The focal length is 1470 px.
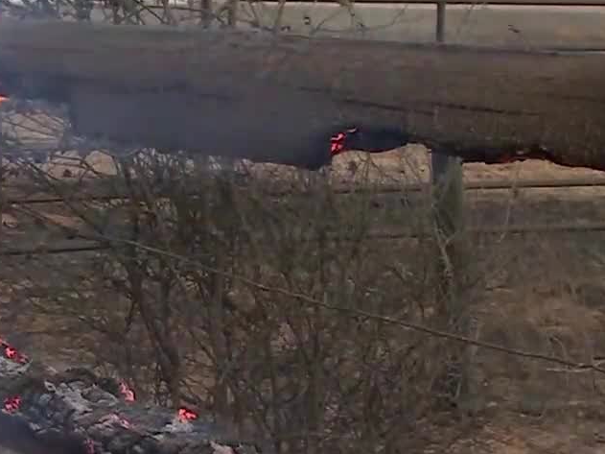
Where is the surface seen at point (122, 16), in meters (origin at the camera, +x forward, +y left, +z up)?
(3.14, 0.39, 0.45)

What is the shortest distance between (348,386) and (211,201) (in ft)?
1.68

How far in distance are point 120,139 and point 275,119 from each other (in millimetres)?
217

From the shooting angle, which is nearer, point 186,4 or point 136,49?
point 136,49

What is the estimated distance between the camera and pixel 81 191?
3.28 metres

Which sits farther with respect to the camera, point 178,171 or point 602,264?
point 602,264

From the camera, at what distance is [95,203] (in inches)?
131

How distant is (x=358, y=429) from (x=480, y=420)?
1345 mm

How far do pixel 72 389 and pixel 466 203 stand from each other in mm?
3212

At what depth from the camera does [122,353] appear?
3266 millimetres

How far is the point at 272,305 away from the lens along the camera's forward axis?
309 centimetres

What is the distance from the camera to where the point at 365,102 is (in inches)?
49.8

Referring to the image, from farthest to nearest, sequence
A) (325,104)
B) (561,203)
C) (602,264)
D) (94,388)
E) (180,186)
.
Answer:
1. (561,203)
2. (602,264)
3. (180,186)
4. (94,388)
5. (325,104)

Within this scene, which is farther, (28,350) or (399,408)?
(28,350)

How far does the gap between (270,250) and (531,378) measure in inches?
111

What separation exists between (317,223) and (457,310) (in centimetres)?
55

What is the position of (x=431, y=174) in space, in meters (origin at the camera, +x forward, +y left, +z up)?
(3.96, -0.35, 0.14)

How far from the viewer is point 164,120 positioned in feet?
4.56

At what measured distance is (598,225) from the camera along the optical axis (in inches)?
243

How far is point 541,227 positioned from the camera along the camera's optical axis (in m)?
4.85

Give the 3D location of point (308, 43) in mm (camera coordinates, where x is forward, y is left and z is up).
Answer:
(1341, -5, 166)

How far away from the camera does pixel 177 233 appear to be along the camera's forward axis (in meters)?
3.08

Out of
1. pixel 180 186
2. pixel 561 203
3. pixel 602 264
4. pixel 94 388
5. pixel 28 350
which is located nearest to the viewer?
pixel 94 388
